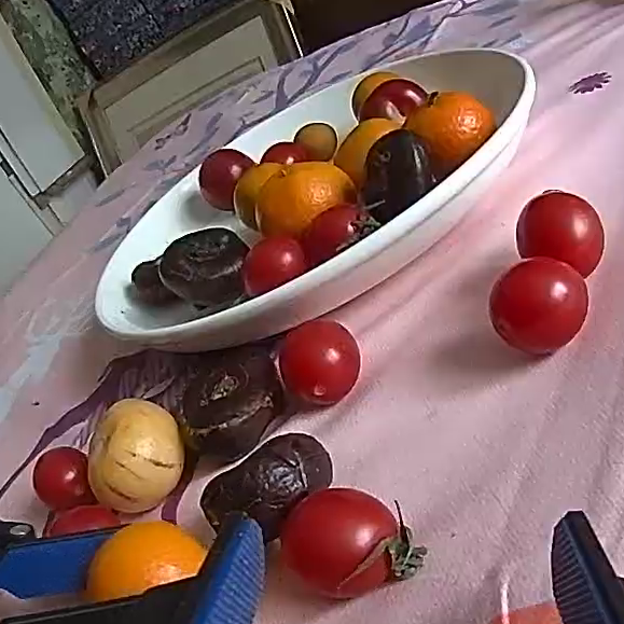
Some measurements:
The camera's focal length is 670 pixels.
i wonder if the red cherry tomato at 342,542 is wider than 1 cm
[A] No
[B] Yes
[B]
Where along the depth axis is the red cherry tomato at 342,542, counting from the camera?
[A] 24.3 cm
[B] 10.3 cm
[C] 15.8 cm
[C]
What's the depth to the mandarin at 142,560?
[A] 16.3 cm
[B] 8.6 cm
[A]
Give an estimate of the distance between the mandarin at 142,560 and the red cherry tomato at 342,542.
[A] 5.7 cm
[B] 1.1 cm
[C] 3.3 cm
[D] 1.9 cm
[A]
